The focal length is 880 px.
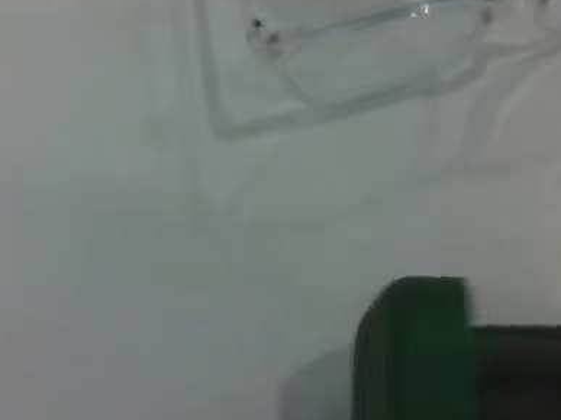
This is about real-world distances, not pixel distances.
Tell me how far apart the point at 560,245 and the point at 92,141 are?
15.2 cm

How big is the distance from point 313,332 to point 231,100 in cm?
8.3

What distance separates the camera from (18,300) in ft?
0.921

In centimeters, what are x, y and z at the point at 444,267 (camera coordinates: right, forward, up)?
(4.9, 27.2, -1.7)

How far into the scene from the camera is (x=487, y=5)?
0.298m

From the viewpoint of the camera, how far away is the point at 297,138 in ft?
0.951

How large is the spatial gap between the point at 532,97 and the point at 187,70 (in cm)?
11.2

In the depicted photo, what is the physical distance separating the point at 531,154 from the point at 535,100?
1.8 centimetres

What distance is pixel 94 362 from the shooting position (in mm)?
272

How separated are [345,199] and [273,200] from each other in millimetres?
23

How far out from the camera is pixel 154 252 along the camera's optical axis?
11.09 inches

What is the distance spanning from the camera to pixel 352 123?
0.290 metres

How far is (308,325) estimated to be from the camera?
0.885 ft

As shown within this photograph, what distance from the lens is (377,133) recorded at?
288 millimetres

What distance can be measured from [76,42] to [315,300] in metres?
0.126

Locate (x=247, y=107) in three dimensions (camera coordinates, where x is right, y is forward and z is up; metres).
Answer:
(-0.011, 0.295, 0.034)

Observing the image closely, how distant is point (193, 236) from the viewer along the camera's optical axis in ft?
0.926

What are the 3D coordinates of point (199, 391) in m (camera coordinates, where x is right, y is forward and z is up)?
(-0.025, 0.266, -0.055)
